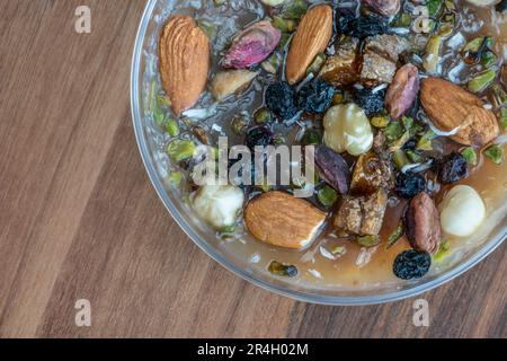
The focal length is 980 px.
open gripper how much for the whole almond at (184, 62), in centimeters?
1.2 cm
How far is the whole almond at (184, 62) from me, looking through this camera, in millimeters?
243 mm
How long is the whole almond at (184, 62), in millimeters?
23 mm
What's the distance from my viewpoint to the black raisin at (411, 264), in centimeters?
24.3 cm
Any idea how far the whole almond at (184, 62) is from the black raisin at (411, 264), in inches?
3.0 in
